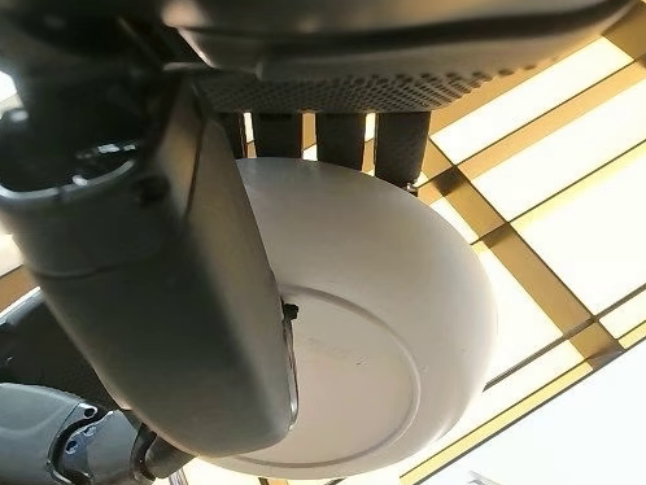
Is the spot at pixel (466, 397) nearer to the point the photo was taken from than the spot at pixel (266, 339)?
A: Yes B: No
Answer: B
What depth would a depth sensor at the camera report for the spot at pixel (440, 263)?
A: 10 inches B: 5 inches
Answer: B
Does the spot at pixel (286, 449) sit beyond the 7 inches mark from the camera?
A: Yes B: No
Answer: B
